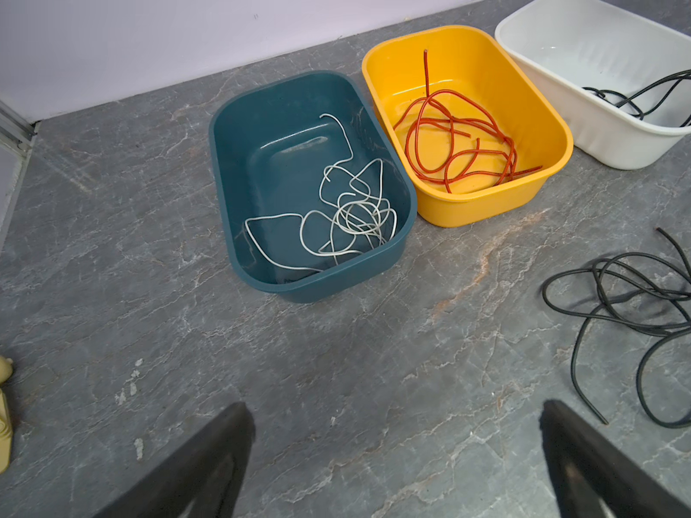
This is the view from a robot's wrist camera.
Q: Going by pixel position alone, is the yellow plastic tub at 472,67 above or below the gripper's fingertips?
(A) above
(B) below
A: (A) above
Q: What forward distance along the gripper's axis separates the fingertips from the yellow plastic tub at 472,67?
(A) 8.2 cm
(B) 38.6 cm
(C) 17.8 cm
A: (B) 38.6 cm
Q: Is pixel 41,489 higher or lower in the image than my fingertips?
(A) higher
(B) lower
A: (B) lower
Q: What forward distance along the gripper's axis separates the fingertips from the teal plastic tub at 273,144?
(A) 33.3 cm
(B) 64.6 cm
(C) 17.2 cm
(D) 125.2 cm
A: (A) 33.3 cm
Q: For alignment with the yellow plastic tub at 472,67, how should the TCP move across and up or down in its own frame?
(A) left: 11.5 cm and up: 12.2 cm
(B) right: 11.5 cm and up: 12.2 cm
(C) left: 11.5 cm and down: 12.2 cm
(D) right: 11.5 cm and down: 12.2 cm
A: (B) right: 11.5 cm and up: 12.2 cm
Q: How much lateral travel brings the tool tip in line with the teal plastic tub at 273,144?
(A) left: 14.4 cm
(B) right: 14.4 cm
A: (A) left: 14.4 cm
